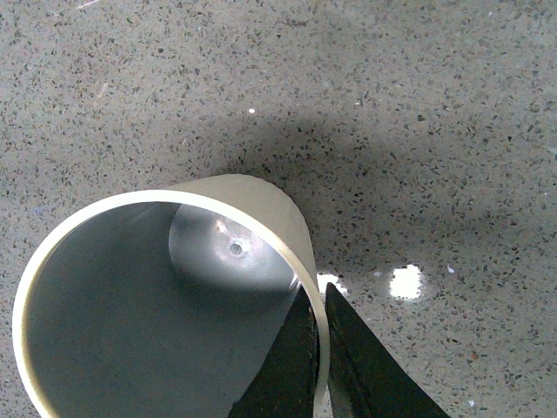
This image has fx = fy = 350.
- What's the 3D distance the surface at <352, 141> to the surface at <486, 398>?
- Approximately 14.1 centimeters.
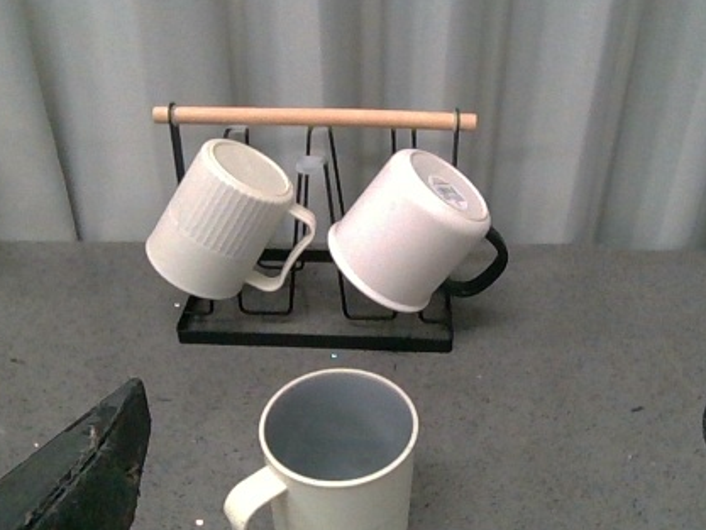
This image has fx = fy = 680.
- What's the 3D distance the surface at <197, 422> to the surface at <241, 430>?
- Approximately 3.4 centimeters.
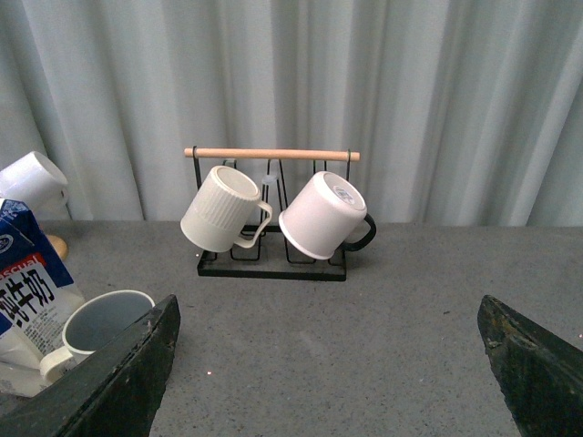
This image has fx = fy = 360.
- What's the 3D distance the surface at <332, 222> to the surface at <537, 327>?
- Approximately 37.4 centimeters.
